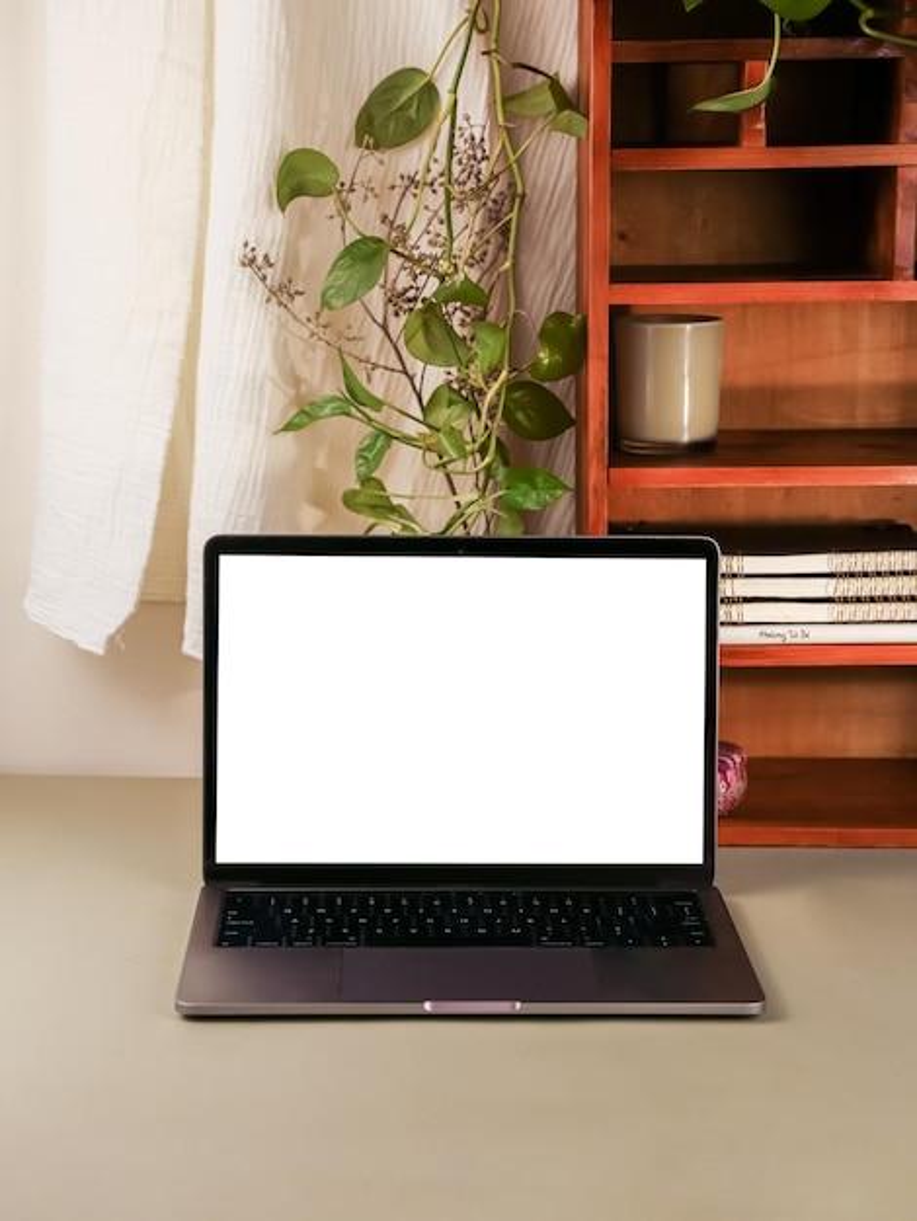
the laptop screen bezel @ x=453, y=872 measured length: 0.3 m
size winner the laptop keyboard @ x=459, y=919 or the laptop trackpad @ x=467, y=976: the laptop keyboard
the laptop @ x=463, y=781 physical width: 0.3 m
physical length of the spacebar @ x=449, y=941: 0.1 m
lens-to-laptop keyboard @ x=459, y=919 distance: 1.5 m
